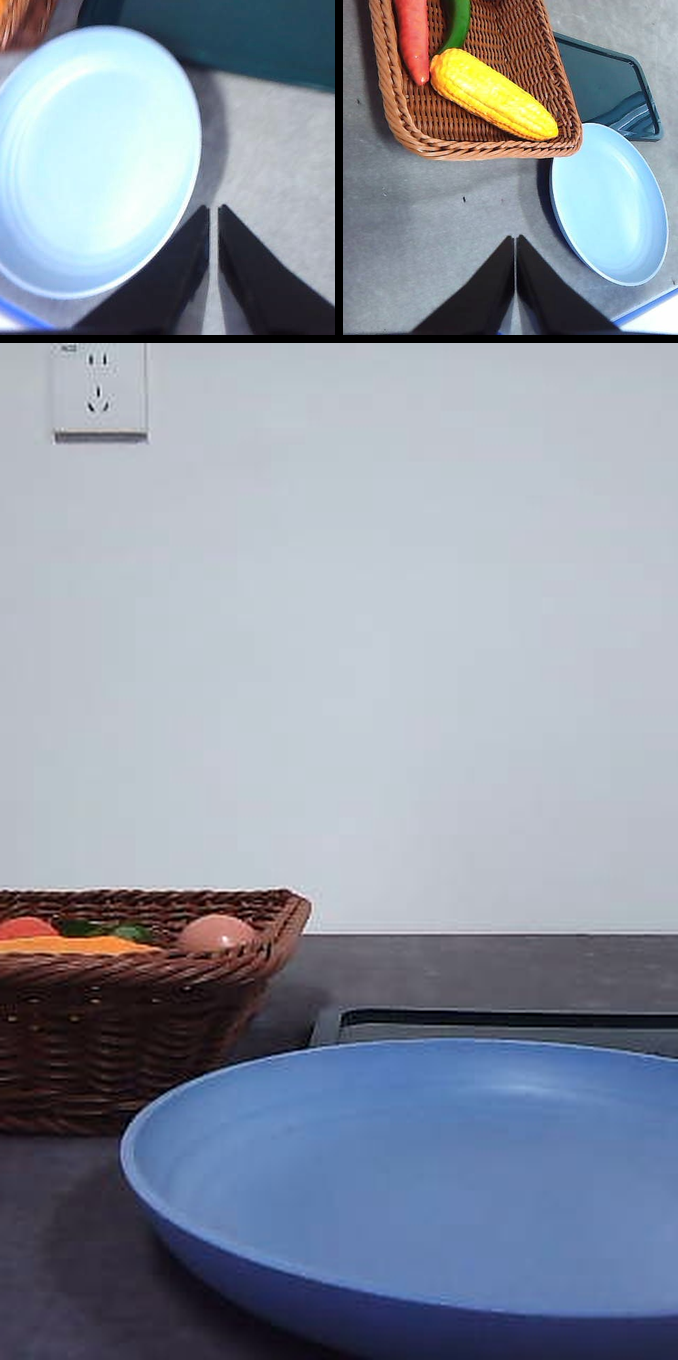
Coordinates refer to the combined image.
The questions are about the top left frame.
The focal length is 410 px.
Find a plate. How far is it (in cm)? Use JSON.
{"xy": [87, 160], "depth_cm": 32.5}
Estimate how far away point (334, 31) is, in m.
0.281
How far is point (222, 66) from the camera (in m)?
0.300
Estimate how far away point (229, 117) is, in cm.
29.4
